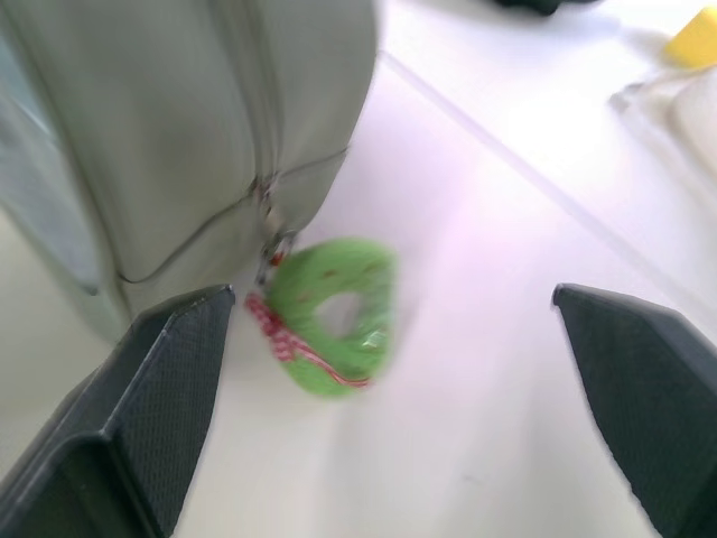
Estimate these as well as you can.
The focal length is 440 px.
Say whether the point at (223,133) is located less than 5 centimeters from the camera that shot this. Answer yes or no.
no
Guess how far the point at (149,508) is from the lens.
From the lens, the point at (149,508) is about 6.1 centimeters away.
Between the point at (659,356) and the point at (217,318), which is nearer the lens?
Of the point at (217,318) and the point at (659,356), the lower depth value goes to the point at (659,356).
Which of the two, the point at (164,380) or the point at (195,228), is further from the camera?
Between the point at (164,380) and the point at (195,228), the greater distance from the camera belongs to the point at (195,228).
